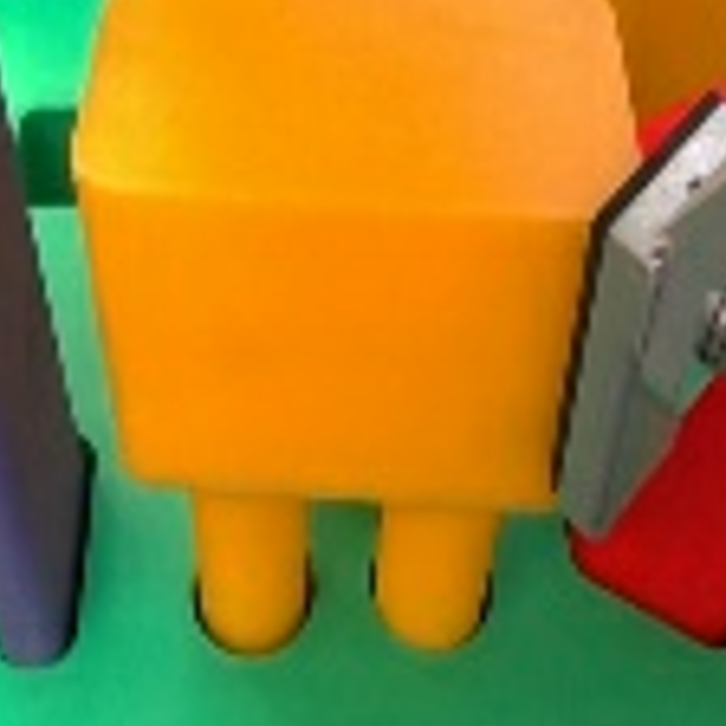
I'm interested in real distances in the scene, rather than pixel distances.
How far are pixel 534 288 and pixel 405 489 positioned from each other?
35 mm

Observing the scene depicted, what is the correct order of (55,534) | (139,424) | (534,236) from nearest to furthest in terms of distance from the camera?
(534,236), (139,424), (55,534)

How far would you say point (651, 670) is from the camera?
0.566 ft

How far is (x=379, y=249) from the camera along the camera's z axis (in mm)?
124

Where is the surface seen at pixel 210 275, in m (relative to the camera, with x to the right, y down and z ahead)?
(-0.019, -0.008, 0.128)

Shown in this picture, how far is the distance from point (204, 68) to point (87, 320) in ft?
0.29

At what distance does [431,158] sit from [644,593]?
8.2 cm

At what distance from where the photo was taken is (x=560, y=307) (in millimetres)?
128

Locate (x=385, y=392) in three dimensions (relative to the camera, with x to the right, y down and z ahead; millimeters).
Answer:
(3, 3, 138)

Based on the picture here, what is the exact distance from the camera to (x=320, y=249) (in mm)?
125

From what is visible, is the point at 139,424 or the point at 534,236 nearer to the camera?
the point at 534,236

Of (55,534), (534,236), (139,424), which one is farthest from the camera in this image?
(55,534)

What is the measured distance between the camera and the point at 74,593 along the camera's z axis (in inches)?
6.96

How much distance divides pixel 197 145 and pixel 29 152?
14.1 centimetres

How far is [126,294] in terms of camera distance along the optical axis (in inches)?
5.12

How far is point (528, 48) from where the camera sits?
139mm

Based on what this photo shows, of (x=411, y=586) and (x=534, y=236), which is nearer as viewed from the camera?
(x=534, y=236)

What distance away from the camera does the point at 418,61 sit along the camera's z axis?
13.6 centimetres

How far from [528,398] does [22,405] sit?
2.91 inches

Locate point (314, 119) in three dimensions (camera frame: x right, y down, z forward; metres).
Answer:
(-0.006, -0.023, 0.128)

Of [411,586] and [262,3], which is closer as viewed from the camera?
[262,3]

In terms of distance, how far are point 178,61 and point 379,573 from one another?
7.4 centimetres

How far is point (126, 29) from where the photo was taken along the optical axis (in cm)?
13.7
